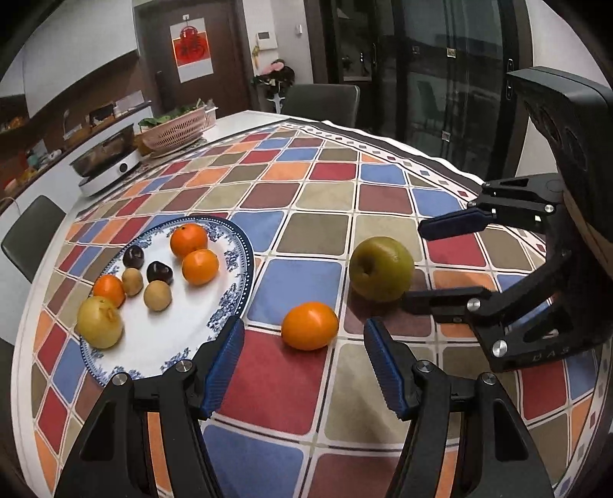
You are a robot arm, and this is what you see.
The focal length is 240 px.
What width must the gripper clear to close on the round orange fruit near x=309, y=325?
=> 1.5 inches.
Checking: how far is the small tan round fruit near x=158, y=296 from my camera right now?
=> 6.9 inches.
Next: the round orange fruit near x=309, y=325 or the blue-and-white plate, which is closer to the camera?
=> The round orange fruit.
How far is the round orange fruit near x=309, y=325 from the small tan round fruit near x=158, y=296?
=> 5.3 inches.
